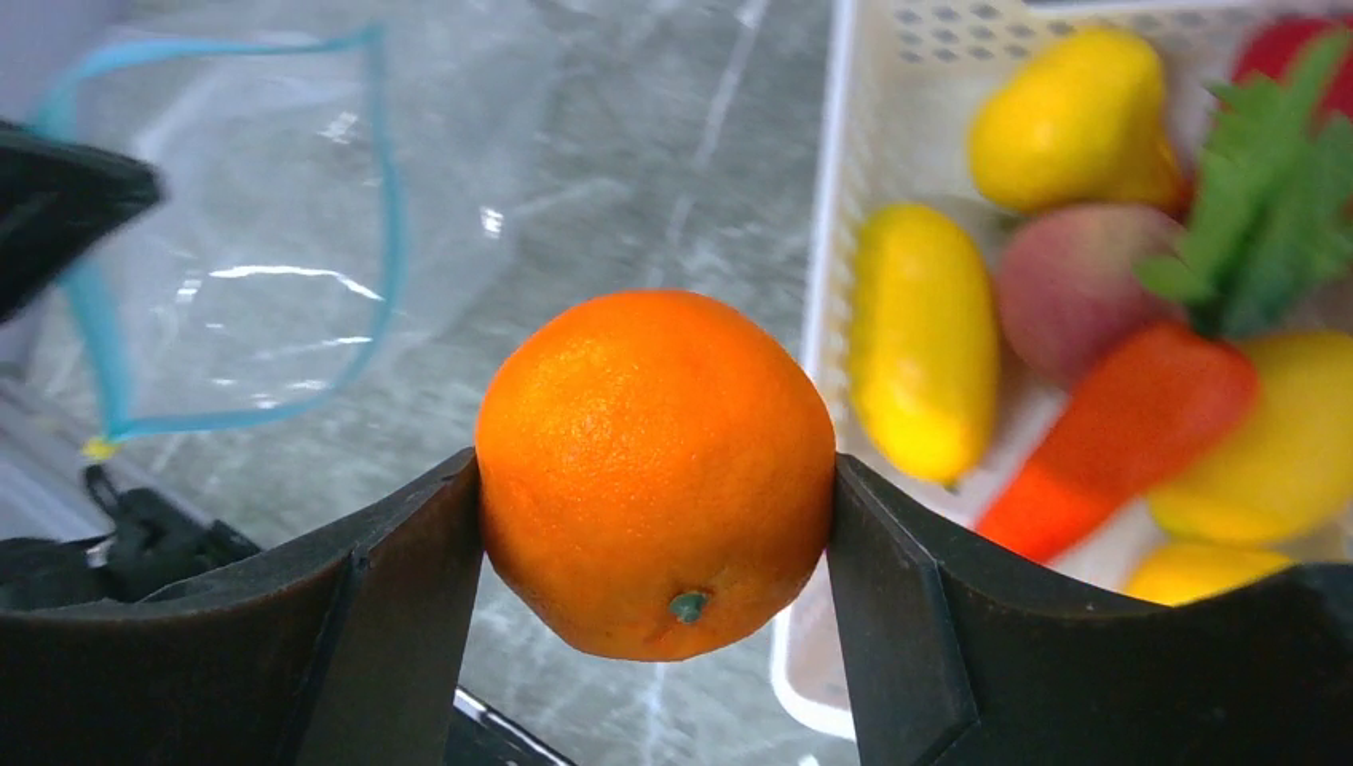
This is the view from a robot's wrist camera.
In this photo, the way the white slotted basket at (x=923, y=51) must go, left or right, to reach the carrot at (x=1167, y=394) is right.
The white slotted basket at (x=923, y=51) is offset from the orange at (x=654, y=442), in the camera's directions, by 111 millimetres to the right, 158 millimetres up and 195 millimetres forward.
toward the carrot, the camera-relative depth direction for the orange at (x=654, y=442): farther
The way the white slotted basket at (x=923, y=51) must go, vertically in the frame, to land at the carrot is down.
